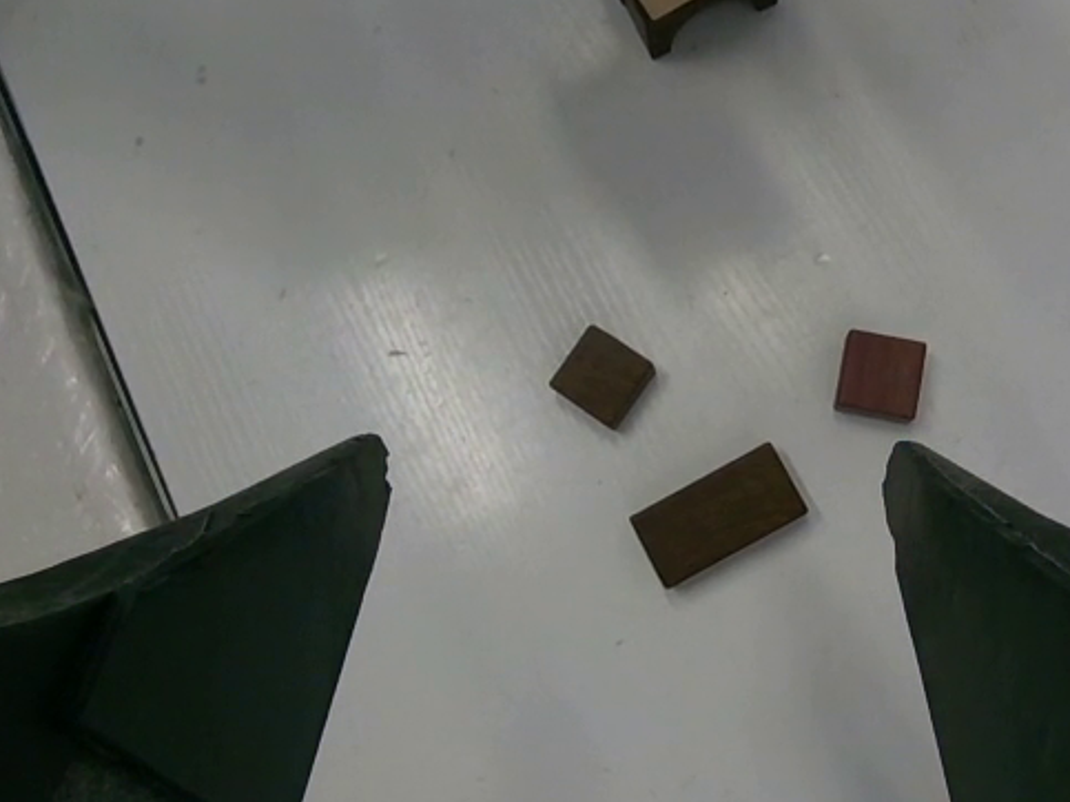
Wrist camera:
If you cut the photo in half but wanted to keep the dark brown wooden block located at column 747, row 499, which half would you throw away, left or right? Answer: Left.
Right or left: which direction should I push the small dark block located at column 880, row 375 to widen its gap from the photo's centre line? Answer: Right.
